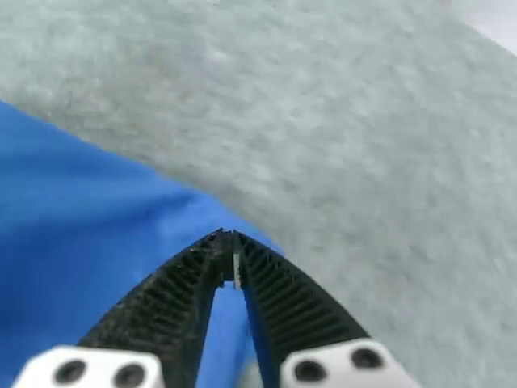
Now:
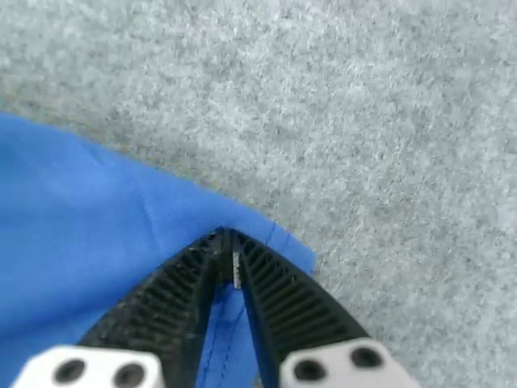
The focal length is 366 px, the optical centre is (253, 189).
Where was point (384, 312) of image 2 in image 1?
[361, 305]
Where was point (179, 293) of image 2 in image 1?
on the gripper
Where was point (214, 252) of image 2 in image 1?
on the gripper
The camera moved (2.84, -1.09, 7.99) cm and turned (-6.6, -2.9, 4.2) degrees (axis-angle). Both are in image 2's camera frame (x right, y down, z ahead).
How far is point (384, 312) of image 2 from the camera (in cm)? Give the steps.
Same point in image 1: (361, 305)
Lens distortion: small
Without the rotation = (361, 305) rotated by (6.6, 2.9, -4.2) degrees = (385, 253)
Shift in y = 253 - 312 = -59 px
Pixels from centre = 253 - 189 = 64 px
Depth = (focal length * move down - pixels from centre * move ahead) / shift = (366 * (-1.09) - 64 * 7.99) / (-59) = (-398.94 - 511.36) / (-59) = -910.3 / (-59) = 15.4 cm
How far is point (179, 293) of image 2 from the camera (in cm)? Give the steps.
Same point in image 1: it moves with the camera, so can't triangulate
Depth ≈ 9.9 cm
